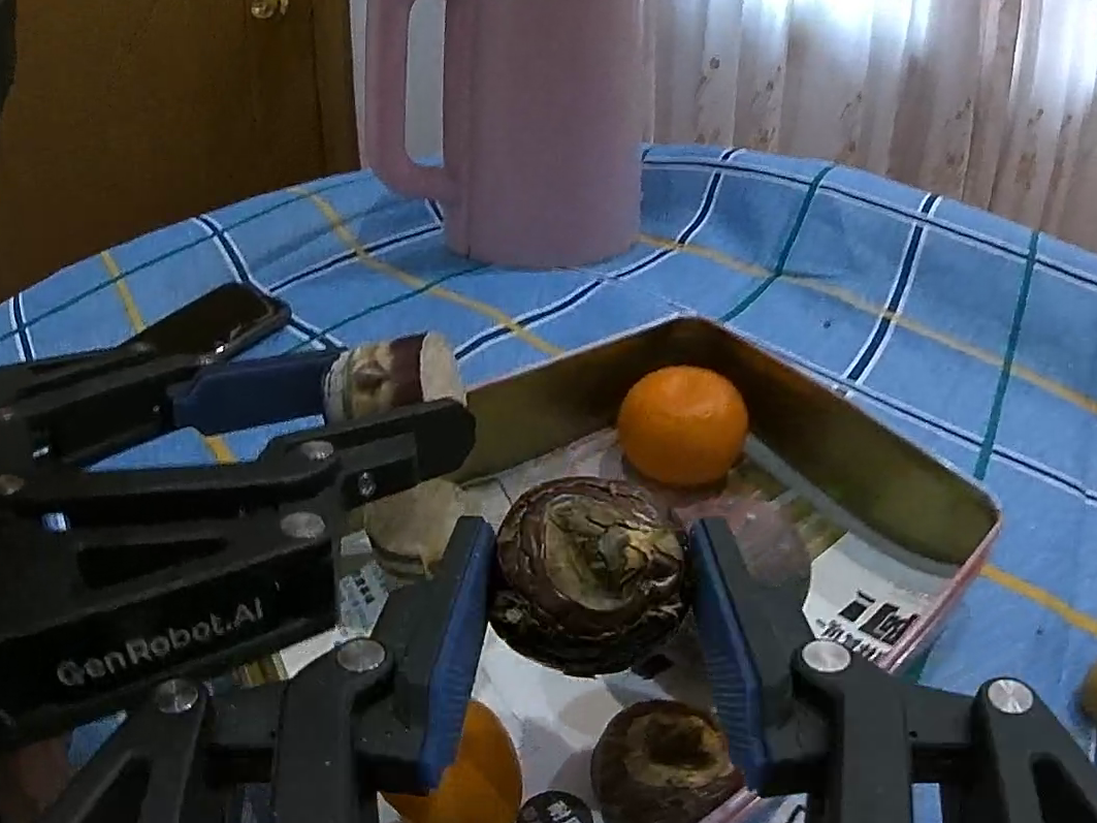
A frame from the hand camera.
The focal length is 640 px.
In real life, the one that is shorter in length out of the dark brown mottled fruit at (587, 570) and the tall pink jug is the dark brown mottled fruit.
the depth move for the dark brown mottled fruit at (587, 570) to reach the tall pink jug, relative to the camera, is farther
Along the image's vertical axis, the tall pink jug is displaced from the dark brown mottled fruit at (587, 570) in this direction: up.
